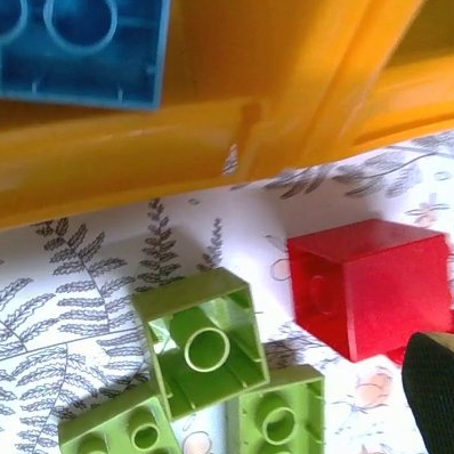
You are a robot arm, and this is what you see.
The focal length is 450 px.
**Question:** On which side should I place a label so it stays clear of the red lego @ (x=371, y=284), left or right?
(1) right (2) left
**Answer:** 2

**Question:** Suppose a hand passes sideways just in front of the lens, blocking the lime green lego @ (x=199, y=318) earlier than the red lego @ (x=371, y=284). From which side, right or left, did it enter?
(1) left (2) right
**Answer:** 1

